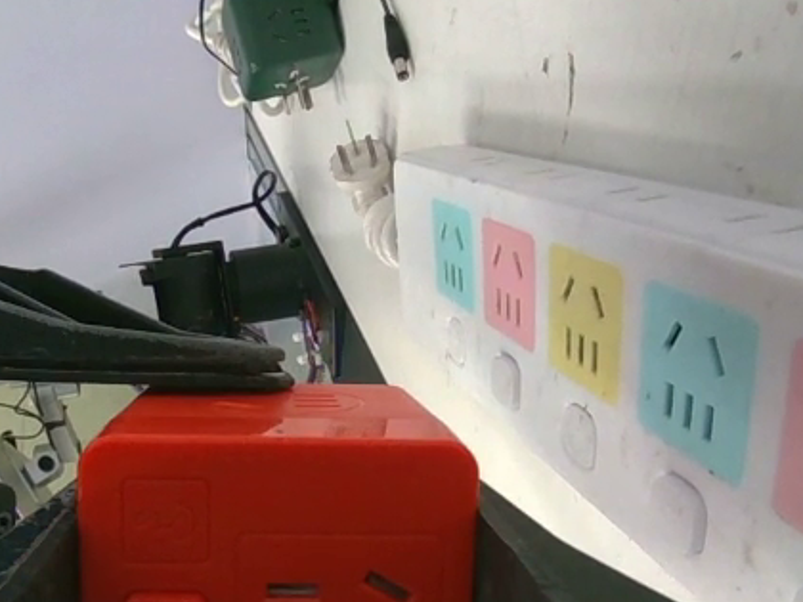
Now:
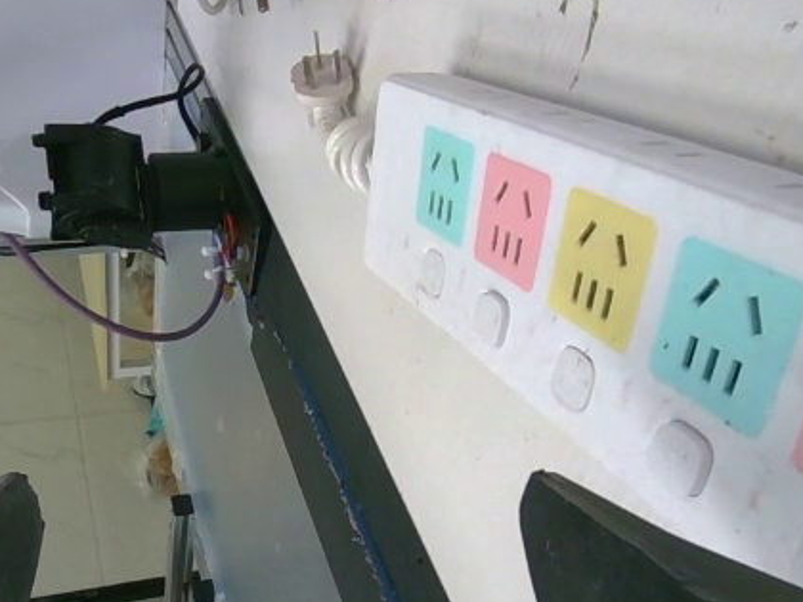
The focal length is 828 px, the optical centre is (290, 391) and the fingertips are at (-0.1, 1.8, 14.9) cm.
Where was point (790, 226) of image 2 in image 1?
[731, 261]
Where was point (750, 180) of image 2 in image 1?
[702, 217]
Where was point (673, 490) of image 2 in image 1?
[677, 548]
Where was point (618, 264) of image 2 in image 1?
[597, 316]
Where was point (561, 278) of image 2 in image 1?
[554, 335]
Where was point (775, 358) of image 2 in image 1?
[740, 399]
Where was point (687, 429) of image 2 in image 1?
[679, 481]
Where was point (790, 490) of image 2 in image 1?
[777, 540]
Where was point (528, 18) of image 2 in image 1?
[519, 81]
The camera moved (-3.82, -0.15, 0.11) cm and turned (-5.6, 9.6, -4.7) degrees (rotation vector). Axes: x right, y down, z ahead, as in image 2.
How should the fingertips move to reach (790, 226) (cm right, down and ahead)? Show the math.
In image 1: (731, 261)
Lens distortion: small
With the camera's turn undone = (731, 261) rotated by (5.6, -9.6, 4.7) degrees = (584, 218)
Disparity in x = 584 - 790 = -206 px
Pixels from centre = 584 - 290 = 294 px
Depth = (focal length * move right - pixels from centre * move ahead) / disparity = (828 * (-3.82) - 294 * 0.11) / (-206) = (-3162.96 - 32.34) / (-206) = -3195.3 / (-206) = 15.5 cm
Right of the camera = (x - centre x) * depth / focal length = (790 - 290) * 15.5 / 828 = 9.4 cm
Down from the camera = (y - centre y) * depth / focal length = (226 - 391) * 15.5 / 828 = -3.1 cm
From the fingertips = (right, down, depth) - fingertips = (9.4, -3.1, 15.5) - (-0.1, 1.8, 14.9) = (9.5, -4.9, 0.6) cm
Is that point where the fingertips would close? no
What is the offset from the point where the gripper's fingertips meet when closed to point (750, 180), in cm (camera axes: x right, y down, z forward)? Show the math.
In image 1: (702, 217)
Lens distortion: small
With the camera's turn undone = (702, 217) rotated by (5.6, -9.6, 4.7) degrees = (563, 173)
Disparity in x = 563 - 750 = -187 px
Pixels from centre = 563 - 290 = 273 px
Depth = (focal length * move right - pixels from centre * move ahead) / disparity = (828 * (-3.82) - 273 * 0.11) / (-187) = (-3162.96 - 30.03) / (-187) = -3192.99 / (-187) = 17.1 cm
Right of the camera = (x - centre x) * depth / focal length = (750 - 290) * 17.1 / 828 = 9.5 cm
Down from the camera = (y - centre y) * depth / focal length = (180 - 391) * 17.1 / 828 = -4.4 cm
From the fingertips = (right, down, depth) - fingertips = (9.5, -4.4, 17.1) - (-0.1, 1.8, 14.9) = (9.6, -6.2, 2.2) cm
Is that point where the fingertips would close? no
